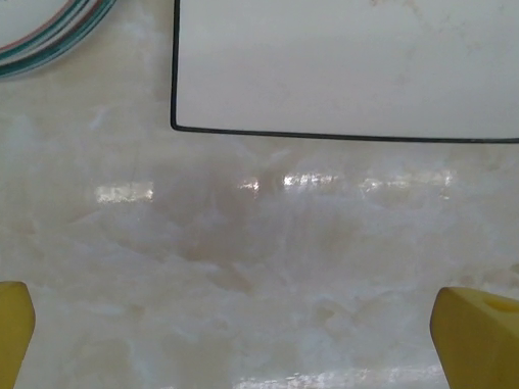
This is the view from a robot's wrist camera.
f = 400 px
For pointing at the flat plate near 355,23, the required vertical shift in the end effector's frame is up.
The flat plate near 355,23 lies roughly 218 mm from the fingertips.
